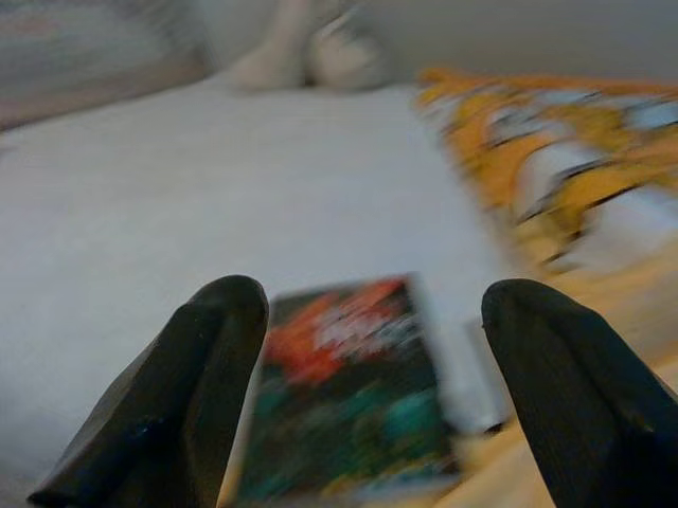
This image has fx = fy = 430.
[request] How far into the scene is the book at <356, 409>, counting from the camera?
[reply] about 284 mm
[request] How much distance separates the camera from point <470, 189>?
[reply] about 619 mm
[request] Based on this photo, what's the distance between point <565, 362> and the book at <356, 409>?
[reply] about 232 mm
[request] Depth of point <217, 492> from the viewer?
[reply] about 75 mm
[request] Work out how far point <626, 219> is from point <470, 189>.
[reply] about 297 mm
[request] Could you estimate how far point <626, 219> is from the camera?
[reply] about 332 mm
